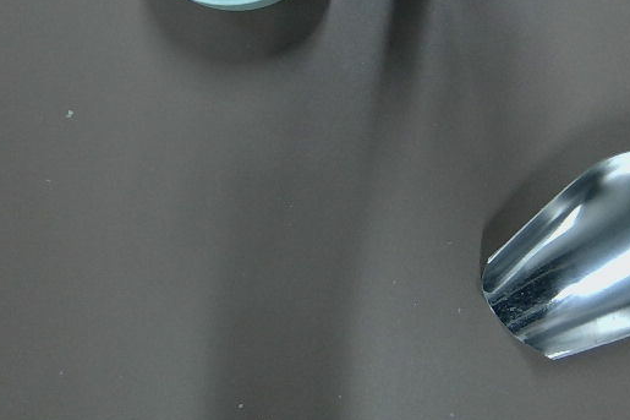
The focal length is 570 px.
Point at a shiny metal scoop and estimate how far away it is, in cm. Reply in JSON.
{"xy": [602, 268], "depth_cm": 33.5}
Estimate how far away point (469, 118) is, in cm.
37.3
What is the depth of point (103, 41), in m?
0.40
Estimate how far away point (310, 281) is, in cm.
36.9
